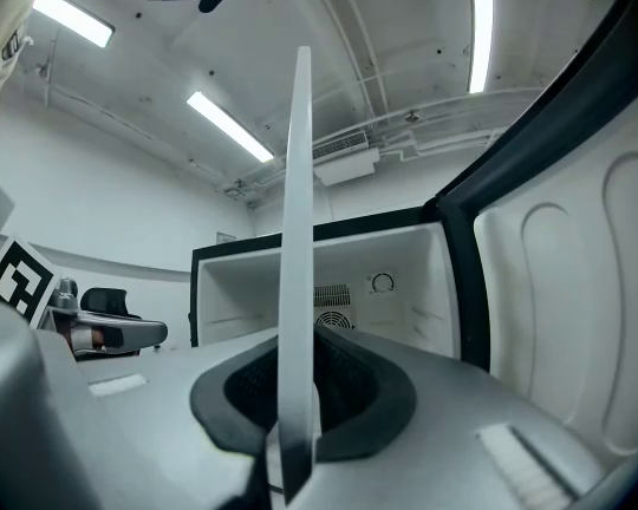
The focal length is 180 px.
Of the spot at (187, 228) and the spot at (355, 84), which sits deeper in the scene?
the spot at (187, 228)
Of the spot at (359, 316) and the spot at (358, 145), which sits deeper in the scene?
the spot at (358, 145)
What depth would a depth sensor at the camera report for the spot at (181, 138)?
1.91 m
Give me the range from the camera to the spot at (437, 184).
2.27 m
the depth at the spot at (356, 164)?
2.43 m
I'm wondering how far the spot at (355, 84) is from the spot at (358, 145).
0.79 m
